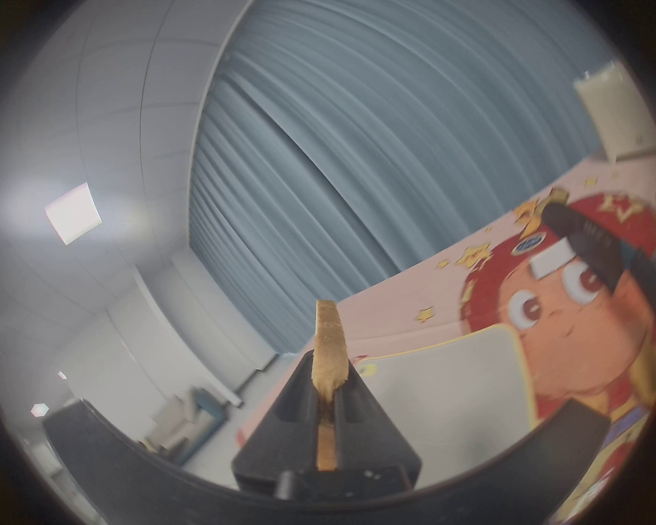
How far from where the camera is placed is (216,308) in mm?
2981

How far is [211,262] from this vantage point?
2.70 metres

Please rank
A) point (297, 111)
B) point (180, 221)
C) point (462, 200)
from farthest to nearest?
1. point (180, 221)
2. point (297, 111)
3. point (462, 200)

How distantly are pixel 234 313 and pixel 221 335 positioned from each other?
50.2 centimetres

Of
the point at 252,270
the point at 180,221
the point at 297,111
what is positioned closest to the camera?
the point at 297,111

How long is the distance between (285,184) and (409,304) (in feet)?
3.69

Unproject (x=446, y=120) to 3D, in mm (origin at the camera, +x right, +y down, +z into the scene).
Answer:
(517, -619, 553)

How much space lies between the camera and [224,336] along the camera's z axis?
2.93 m

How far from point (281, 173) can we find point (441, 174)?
0.99 metres

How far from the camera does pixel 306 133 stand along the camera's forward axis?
91.2cm

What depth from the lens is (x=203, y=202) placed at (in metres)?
1.97

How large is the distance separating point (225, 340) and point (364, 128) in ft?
12.21

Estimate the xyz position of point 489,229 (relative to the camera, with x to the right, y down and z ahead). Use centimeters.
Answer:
(36.5, -7.5, 31.1)

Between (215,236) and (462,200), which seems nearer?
(462,200)

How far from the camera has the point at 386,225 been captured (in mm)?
952

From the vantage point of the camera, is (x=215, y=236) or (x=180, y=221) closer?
(x=215, y=236)

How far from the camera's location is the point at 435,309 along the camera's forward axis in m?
0.27

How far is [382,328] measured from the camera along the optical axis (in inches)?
13.53

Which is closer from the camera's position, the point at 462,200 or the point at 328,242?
the point at 462,200

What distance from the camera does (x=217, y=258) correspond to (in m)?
2.49

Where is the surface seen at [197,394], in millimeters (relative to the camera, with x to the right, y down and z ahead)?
(-1919, 1950, 1854)

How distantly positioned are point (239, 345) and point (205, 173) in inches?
114.42

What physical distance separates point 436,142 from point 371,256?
704 mm
